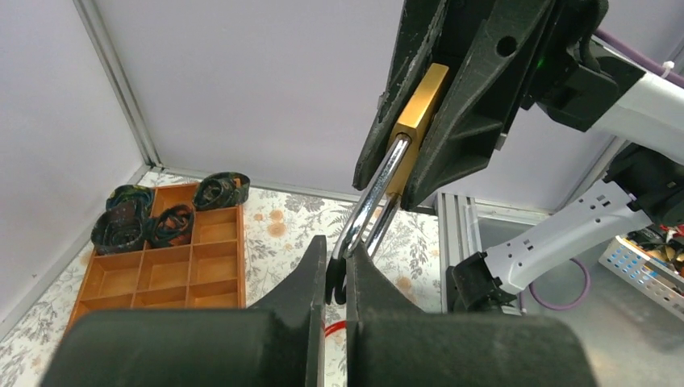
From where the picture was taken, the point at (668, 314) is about 64.6 centimeters away.
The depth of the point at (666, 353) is 59.3 centimeters.
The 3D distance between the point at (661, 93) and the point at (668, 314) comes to 58.6 centimeters.
